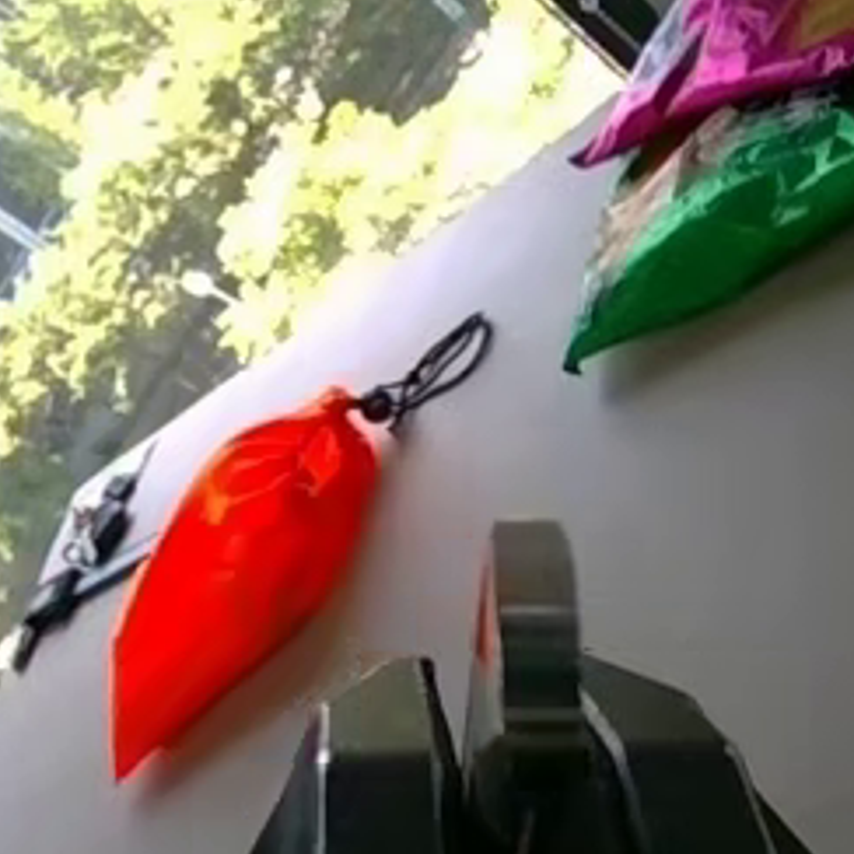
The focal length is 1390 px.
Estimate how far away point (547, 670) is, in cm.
7.3
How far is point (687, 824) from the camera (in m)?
0.07
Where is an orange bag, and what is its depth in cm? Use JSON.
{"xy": [264, 533], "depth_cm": 61.1}
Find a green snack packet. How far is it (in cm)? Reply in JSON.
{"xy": [736, 194], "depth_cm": 45.8}
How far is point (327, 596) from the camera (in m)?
0.63
